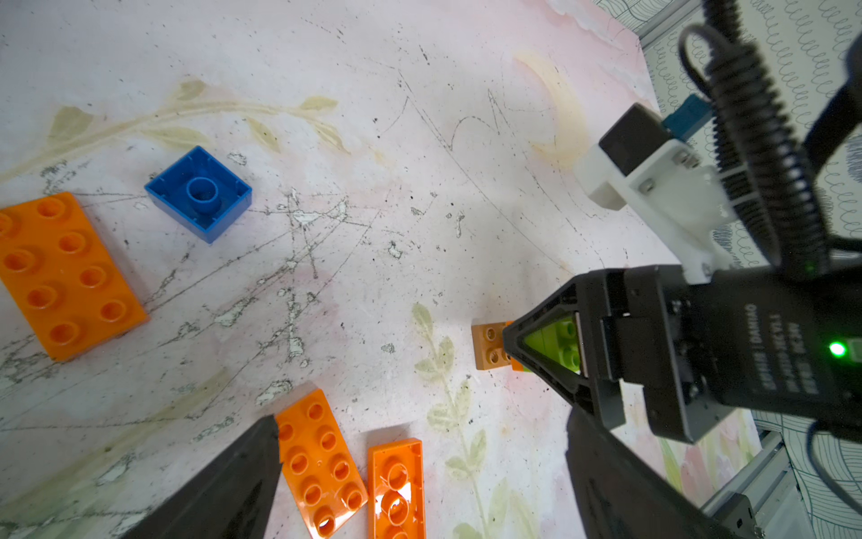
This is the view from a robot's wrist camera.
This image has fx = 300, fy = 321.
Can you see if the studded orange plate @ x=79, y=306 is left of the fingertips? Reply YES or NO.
YES
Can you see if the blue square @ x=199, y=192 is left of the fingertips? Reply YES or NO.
YES
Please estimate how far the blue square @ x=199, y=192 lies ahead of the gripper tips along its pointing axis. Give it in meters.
0.092 meters
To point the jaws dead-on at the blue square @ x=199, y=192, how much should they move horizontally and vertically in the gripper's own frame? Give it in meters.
left: 0.116 meters / up: 0.048 meters
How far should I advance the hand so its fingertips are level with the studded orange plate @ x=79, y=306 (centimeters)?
4.3 centimeters
